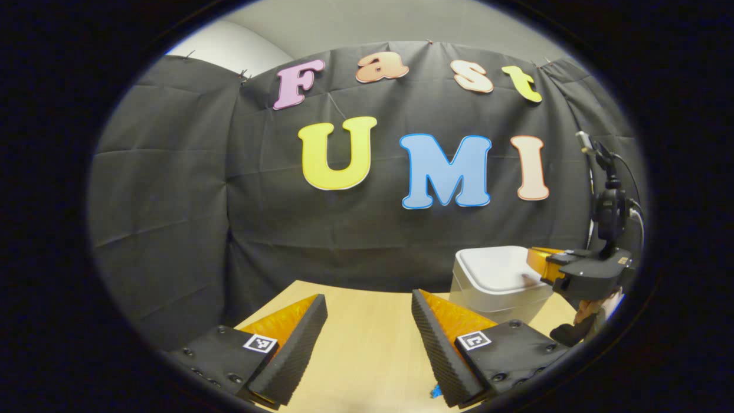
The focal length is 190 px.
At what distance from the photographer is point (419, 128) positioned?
3.115ft

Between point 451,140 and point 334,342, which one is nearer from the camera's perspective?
point 334,342

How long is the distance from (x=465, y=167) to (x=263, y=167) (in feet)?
4.056

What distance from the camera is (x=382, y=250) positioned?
1035mm

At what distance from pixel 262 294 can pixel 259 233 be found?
0.590m

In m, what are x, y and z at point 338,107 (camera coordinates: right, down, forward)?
(-0.177, -0.717, 1.042)

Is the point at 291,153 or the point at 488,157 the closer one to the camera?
the point at 488,157

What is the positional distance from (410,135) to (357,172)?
0.380m

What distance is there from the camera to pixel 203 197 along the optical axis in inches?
36.54

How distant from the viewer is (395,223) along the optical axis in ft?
3.309

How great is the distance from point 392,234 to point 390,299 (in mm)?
428

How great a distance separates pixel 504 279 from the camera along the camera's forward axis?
329 mm

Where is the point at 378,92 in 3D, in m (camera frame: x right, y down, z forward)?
(0.073, -0.814, 0.989)

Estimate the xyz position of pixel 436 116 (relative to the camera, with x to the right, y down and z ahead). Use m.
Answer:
(0.396, -0.586, 0.922)

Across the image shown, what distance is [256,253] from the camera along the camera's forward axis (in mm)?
1188

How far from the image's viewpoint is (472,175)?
89.7cm

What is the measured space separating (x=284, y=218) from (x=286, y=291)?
1.754ft

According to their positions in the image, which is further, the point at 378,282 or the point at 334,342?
the point at 378,282

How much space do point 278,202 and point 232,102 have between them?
1125 millimetres

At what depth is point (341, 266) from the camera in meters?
1.095

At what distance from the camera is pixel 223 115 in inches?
39.67

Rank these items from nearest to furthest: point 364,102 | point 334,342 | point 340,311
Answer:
point 334,342 < point 340,311 < point 364,102

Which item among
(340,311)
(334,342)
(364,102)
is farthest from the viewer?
(364,102)
